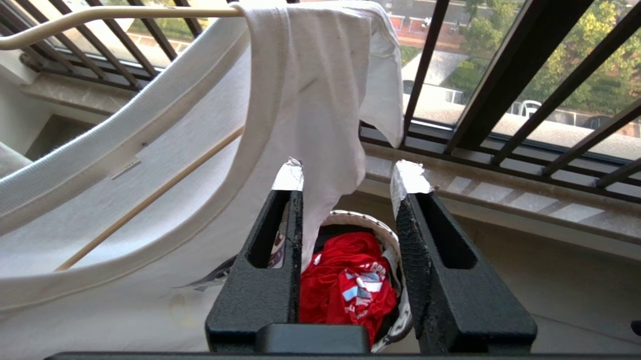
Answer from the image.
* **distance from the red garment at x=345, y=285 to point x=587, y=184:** 69.9 cm.
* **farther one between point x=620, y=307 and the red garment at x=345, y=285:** Point x=620, y=307.
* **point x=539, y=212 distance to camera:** 90.8 cm.
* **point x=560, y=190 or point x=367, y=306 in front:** Point x=367, y=306.
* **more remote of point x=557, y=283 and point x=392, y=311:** Point x=557, y=283.
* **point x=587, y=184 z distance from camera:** 84.4 cm.
